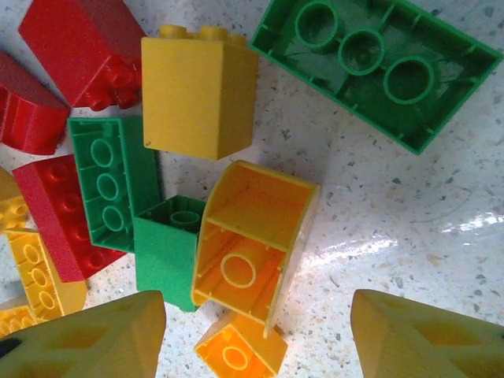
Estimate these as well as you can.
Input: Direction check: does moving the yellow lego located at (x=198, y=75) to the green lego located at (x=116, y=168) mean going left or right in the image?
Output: Left
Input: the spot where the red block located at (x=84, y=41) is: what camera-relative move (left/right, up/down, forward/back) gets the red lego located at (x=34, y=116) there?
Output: 4.7 cm to the right, then 1.8 cm up, then 4.0 cm back
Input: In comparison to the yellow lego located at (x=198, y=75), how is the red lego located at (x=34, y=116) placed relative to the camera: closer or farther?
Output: Farther
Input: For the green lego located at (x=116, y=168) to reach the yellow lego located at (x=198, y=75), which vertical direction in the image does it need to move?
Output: Up
